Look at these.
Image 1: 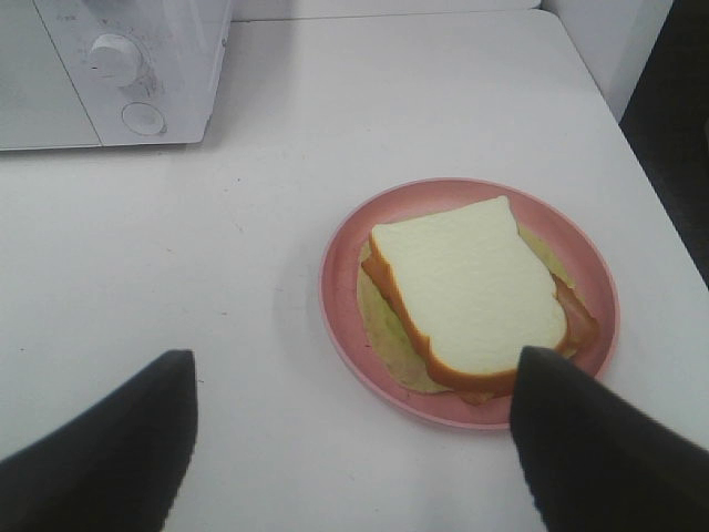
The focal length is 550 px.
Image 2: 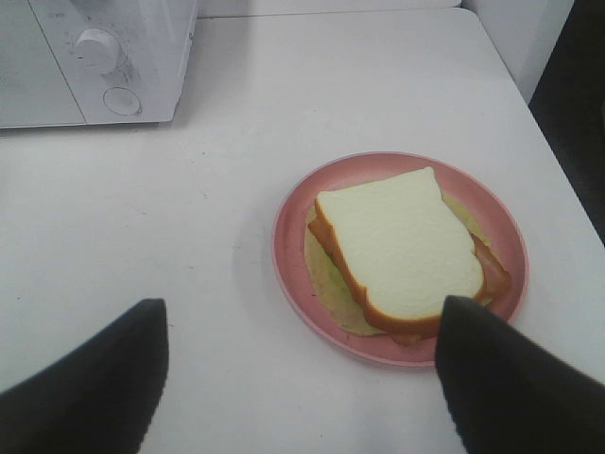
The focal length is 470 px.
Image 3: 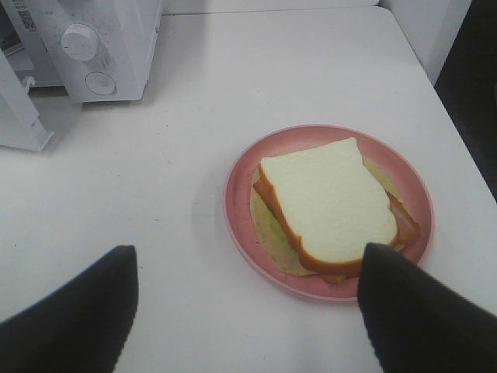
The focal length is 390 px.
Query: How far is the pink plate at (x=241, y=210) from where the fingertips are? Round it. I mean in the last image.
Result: ~29 cm
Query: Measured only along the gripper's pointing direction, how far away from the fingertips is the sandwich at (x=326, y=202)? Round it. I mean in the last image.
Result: ~23 cm
